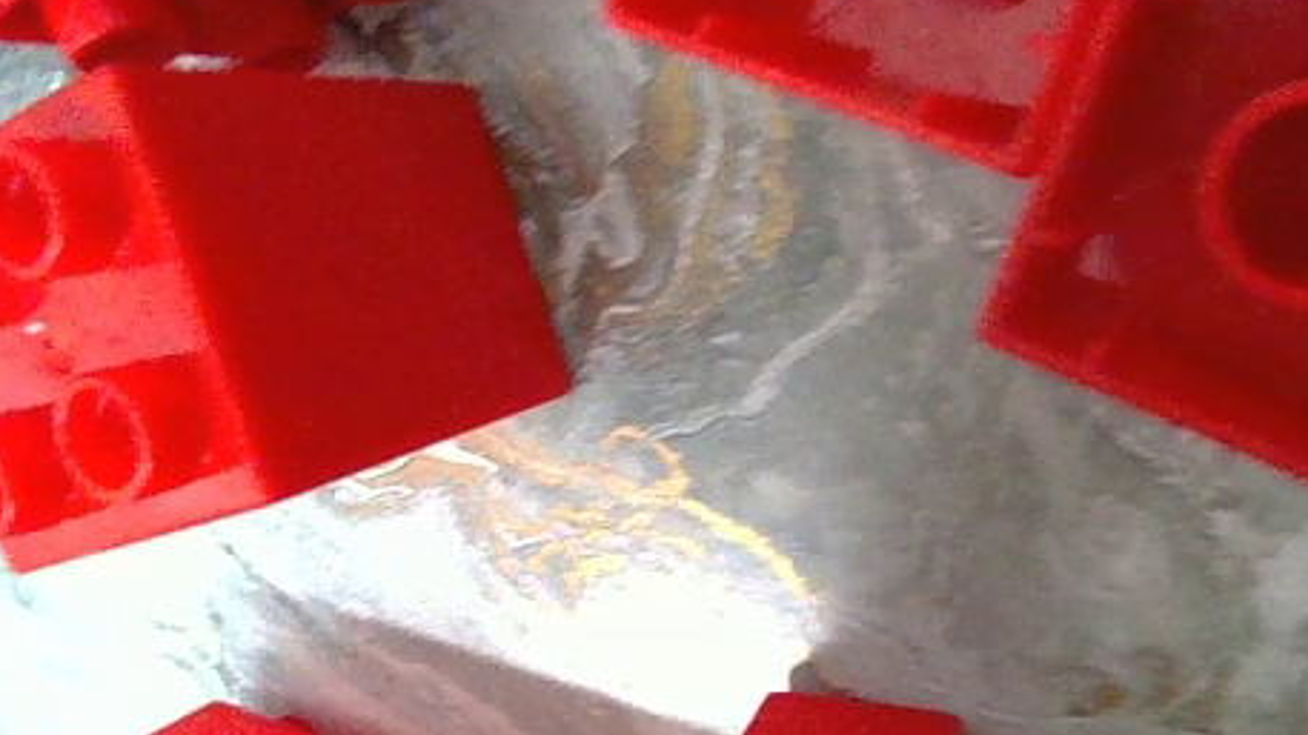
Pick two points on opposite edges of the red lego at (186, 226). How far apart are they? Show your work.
True size ≈ 3.1 cm
Opposite edges: (136, 69), (274, 500)
Size in the image = √((274 − 136)² + (500 − 69)²) = 453 px
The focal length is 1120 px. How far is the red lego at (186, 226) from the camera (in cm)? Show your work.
Distance = focal length × true size / size in the image = 1120 × 3.1 / 453 = 7.7 cm
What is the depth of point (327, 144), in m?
0.088
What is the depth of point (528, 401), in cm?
10.4
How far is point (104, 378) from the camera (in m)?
0.074
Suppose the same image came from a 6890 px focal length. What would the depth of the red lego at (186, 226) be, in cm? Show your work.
Distance = focal length × true size / size in the image = 6890 × 3.1 / 453 = 47.2 cm
